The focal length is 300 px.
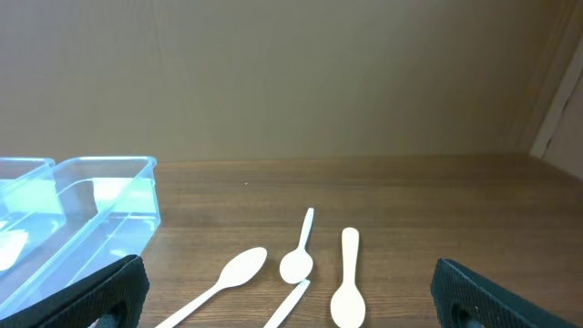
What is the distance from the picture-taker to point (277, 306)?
0.30m

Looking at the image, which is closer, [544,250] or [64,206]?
[544,250]

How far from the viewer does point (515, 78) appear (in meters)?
0.57

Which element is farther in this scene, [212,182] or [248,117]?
[248,117]

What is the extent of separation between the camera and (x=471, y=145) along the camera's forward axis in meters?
0.63

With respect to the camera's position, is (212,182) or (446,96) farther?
(446,96)

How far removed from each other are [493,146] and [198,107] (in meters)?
0.63

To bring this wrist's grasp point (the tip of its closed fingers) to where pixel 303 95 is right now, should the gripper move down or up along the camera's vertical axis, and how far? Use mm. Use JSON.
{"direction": "up", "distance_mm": 166}

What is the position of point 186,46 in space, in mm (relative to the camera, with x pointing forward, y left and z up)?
(527, 184, 209)

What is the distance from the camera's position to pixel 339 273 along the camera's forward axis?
1.112 ft

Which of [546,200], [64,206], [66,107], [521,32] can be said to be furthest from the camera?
[66,107]

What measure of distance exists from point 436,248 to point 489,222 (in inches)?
4.41

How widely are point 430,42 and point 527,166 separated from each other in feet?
1.04

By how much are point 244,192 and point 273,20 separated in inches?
11.94

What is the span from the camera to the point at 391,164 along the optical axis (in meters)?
0.60

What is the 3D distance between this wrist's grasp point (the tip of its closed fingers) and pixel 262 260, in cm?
27.0

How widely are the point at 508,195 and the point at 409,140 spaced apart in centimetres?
20.3

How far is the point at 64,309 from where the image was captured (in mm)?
62

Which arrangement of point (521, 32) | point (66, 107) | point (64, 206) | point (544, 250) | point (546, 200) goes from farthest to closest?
point (66, 107)
point (521, 32)
point (546, 200)
point (64, 206)
point (544, 250)

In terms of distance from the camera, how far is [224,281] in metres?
0.33

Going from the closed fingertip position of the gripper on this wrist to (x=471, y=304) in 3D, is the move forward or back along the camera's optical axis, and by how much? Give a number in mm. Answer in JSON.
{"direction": "back", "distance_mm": 20}

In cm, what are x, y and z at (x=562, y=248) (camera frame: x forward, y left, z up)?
(37.2, -34.7, -10.8)

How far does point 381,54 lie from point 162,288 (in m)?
0.51

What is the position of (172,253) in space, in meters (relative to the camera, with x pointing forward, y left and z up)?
(0.373, 0.147, -0.115)

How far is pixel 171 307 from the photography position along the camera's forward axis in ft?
0.99

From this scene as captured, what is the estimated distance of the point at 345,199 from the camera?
0.48 metres

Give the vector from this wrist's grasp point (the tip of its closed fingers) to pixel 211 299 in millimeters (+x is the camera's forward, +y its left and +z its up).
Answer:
(215, 81, -109)
